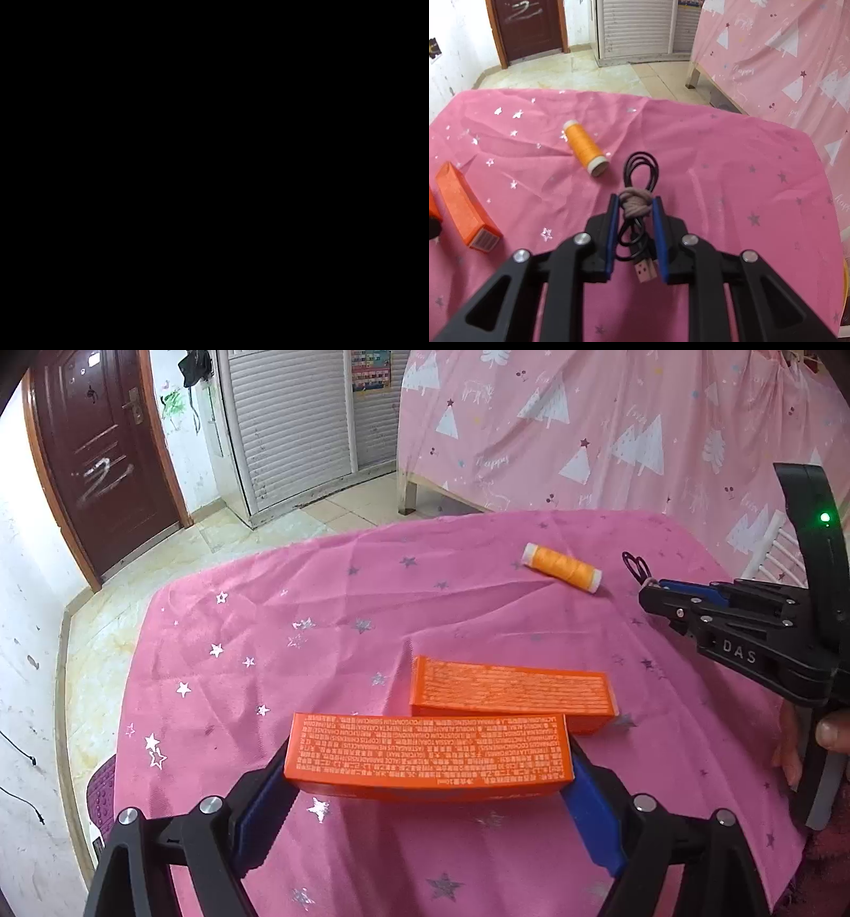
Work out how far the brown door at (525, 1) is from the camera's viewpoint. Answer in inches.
50.2 inches
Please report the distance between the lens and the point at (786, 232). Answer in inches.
5.0 inches
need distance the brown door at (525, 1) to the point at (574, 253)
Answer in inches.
99.7 inches
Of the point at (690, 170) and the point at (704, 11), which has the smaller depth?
the point at (690, 170)
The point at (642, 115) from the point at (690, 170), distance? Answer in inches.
3.0 inches
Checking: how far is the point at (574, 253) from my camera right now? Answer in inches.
2.8 inches
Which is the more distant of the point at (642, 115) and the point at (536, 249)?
the point at (642, 115)
